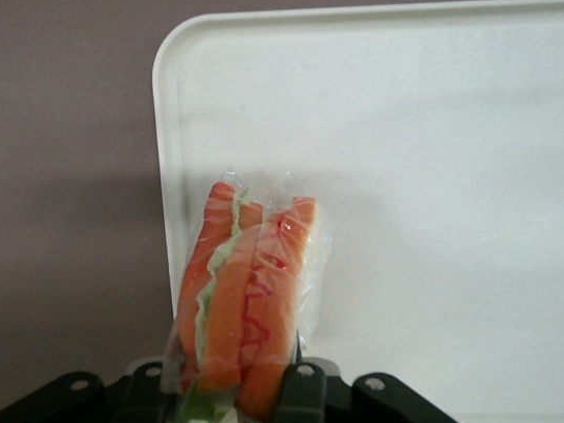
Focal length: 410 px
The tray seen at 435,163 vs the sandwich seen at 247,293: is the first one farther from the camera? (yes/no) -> yes
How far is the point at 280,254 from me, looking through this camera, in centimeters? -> 15.3 cm
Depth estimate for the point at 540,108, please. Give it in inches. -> 8.9 in
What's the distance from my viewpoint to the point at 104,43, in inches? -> 9.0 in
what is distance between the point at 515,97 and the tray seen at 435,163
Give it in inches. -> 2.2 in
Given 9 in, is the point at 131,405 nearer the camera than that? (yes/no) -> yes
